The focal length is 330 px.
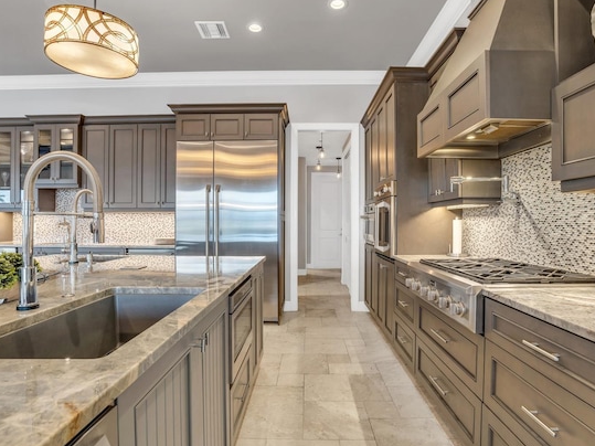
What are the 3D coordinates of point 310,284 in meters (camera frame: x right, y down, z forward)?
(0.26, 1.19, 6.40)

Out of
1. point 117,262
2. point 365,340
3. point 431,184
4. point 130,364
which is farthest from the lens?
point 365,340

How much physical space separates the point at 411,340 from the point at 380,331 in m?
1.22

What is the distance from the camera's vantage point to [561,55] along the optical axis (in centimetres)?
158

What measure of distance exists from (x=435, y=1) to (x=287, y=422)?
361cm

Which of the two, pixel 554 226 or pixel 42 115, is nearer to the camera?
pixel 554 226

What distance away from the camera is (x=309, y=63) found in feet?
13.8

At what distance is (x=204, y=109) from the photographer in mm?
3906

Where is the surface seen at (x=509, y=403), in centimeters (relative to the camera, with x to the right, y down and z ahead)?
(84, 71, 129)

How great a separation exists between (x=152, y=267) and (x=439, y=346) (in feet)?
5.86

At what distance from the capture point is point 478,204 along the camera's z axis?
2.39 metres

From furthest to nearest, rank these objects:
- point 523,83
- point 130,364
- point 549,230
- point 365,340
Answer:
point 365,340 → point 549,230 → point 523,83 → point 130,364

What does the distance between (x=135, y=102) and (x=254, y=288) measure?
12.5 feet

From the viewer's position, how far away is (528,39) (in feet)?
5.32

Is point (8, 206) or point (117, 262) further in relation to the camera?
point (8, 206)

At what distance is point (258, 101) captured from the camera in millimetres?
4548

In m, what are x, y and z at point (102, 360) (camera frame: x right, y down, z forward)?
(-0.41, 0.29, 0.70)

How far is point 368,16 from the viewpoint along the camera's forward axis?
3.23 meters

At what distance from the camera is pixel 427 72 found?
112 inches

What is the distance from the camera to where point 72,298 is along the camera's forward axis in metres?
1.22

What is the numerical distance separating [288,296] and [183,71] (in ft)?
11.0

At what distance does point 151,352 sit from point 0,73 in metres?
5.88
